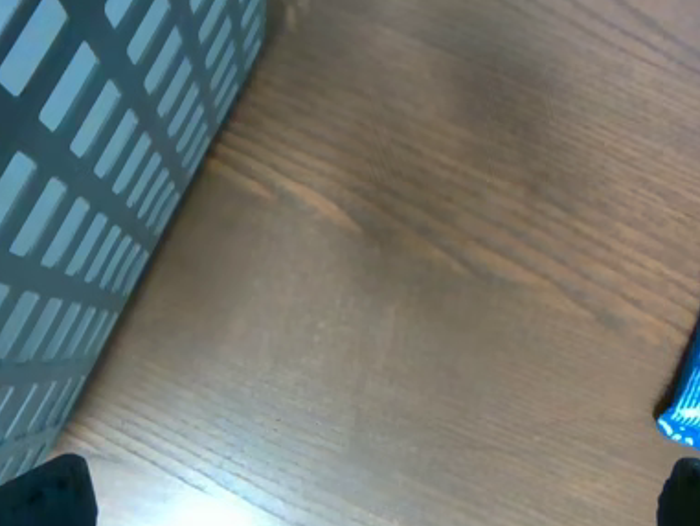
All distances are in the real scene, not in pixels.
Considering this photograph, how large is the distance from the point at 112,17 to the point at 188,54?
70 millimetres

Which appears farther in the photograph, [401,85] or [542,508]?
[401,85]

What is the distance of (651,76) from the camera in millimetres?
417

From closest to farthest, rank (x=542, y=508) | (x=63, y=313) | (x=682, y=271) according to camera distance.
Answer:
1. (x=63, y=313)
2. (x=542, y=508)
3. (x=682, y=271)

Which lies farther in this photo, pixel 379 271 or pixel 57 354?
pixel 379 271

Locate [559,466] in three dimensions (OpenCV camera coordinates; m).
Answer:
(0.131, 0.127, 0.363)

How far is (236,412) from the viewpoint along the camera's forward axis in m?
0.362

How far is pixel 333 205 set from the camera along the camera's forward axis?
1.275 ft

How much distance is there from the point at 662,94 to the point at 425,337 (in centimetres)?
24.4

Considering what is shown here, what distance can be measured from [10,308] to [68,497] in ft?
0.411

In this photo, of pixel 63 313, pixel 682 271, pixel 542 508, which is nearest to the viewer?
pixel 63 313

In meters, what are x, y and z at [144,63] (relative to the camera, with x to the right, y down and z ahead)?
(-0.071, -0.069, 0.211)

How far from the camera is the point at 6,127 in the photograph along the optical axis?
15.3 centimetres

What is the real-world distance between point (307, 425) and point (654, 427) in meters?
0.221

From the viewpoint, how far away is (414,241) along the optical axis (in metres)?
0.387

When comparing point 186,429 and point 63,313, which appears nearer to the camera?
point 63,313

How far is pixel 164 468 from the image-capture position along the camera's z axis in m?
0.354

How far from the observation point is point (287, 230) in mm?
384

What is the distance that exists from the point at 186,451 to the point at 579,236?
285 mm

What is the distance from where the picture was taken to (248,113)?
1.305 ft

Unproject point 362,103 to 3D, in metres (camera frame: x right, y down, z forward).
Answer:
(0.009, -0.106, 0.403)

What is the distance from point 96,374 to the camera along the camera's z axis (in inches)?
14.24

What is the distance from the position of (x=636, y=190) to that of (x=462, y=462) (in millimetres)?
217
